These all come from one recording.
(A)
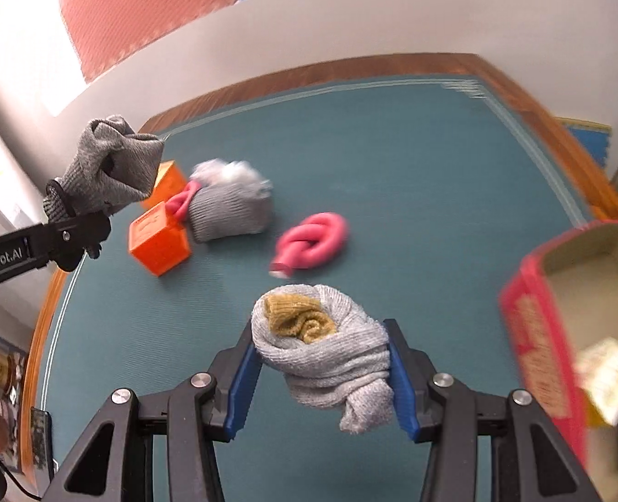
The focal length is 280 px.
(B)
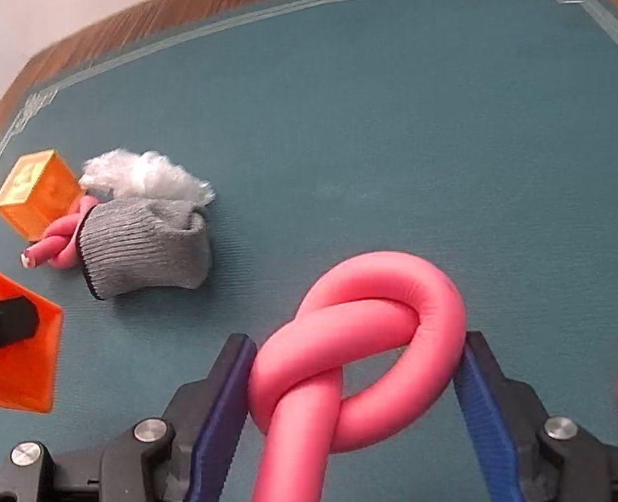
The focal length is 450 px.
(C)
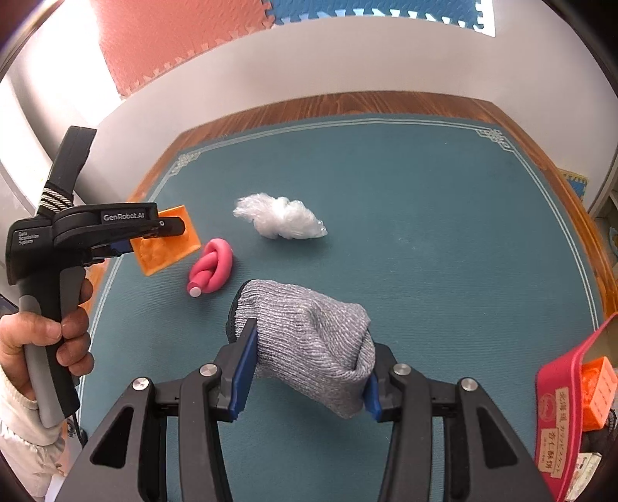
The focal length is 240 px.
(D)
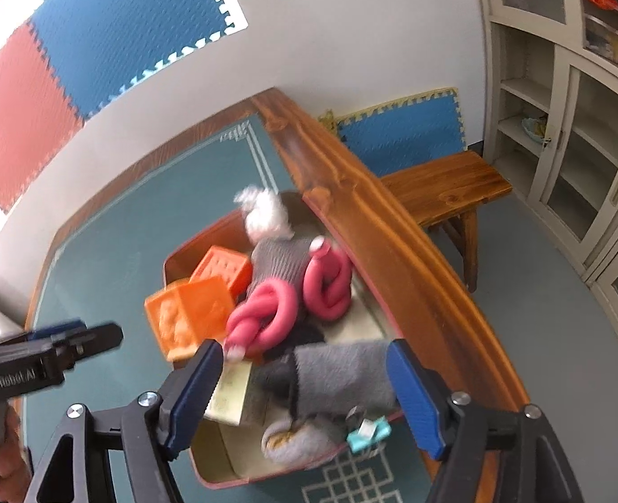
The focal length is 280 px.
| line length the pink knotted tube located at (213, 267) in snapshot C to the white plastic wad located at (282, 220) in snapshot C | 9.3 cm. |
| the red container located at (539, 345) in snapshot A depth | 13.1 cm. |
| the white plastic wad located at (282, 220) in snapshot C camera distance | 22.0 cm. |
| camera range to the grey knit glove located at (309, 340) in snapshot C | 9.7 cm. |
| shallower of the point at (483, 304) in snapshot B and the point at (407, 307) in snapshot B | The point at (407, 307) in snapshot B. |
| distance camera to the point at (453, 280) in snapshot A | 21.4 cm. |
